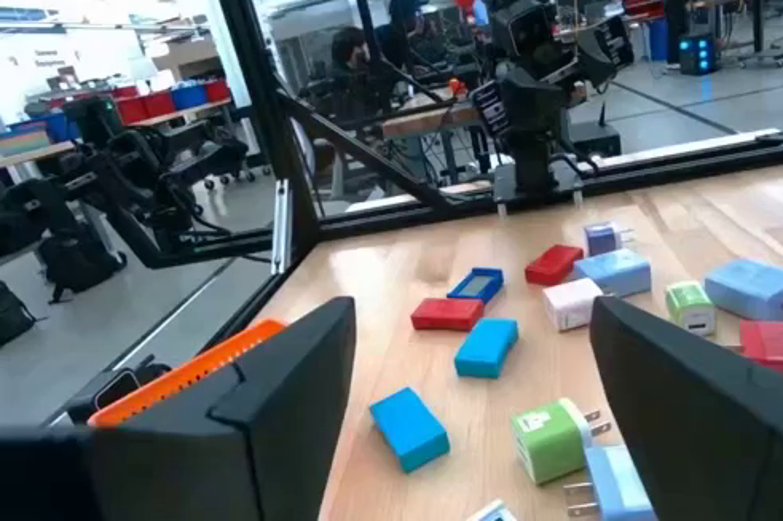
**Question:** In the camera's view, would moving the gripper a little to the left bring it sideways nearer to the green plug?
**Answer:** No

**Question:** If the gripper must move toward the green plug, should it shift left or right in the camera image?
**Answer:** Right

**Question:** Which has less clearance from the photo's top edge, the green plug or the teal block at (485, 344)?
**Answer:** The teal block

